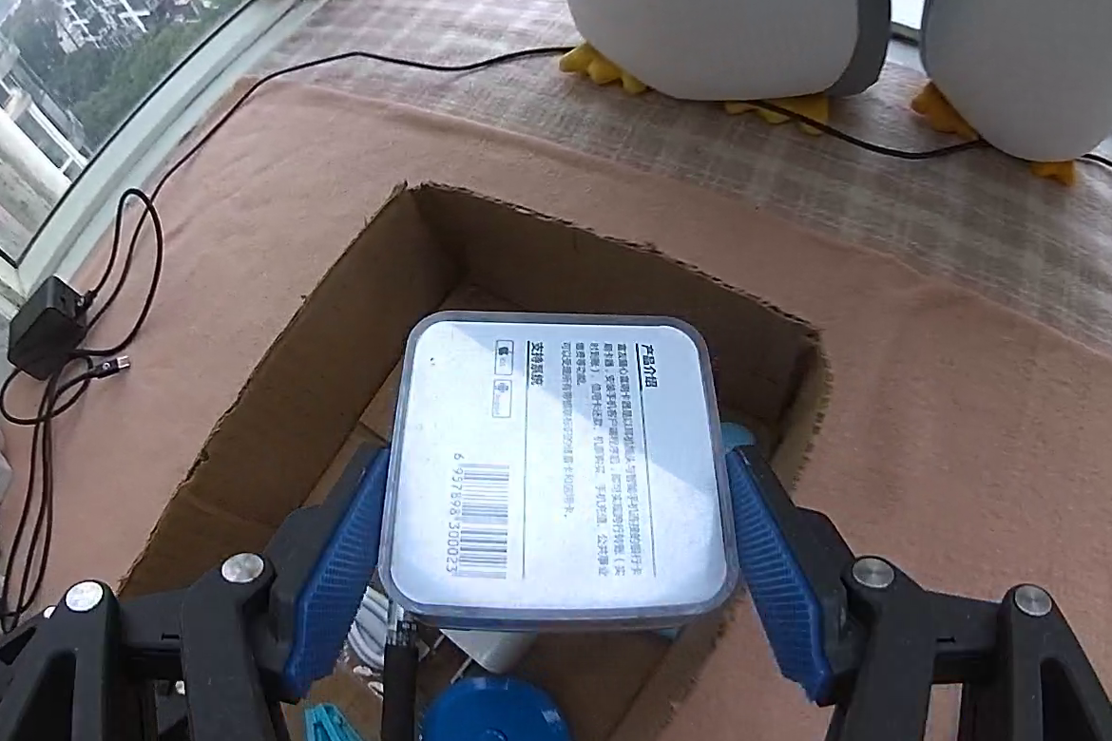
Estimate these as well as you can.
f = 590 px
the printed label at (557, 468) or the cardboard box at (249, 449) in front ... the printed label
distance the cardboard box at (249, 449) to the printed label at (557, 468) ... 15.0 cm
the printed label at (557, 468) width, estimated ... 6.1 cm
